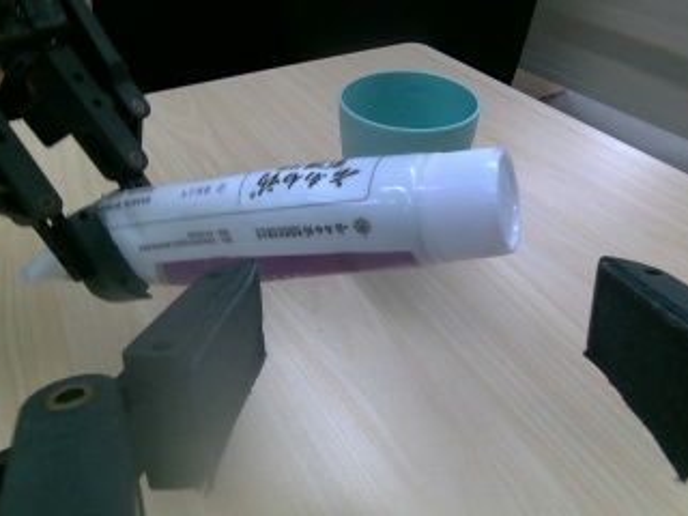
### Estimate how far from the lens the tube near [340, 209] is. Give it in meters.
Looking through the camera, the tube near [340, 209] is about 0.139 m away.

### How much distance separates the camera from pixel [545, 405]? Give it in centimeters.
Pixel [545, 405] lies at roughly 23.8 cm from the camera.

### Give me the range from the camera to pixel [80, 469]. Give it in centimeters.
Pixel [80, 469] sits 5.1 cm from the camera.

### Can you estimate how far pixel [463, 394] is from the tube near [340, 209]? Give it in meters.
The distance separating the tube near [340, 209] and pixel [463, 394] is roughly 0.151 m.

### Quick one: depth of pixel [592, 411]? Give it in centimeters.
Pixel [592, 411] sits 23.4 cm from the camera.

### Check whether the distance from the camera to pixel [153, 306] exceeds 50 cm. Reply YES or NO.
NO.

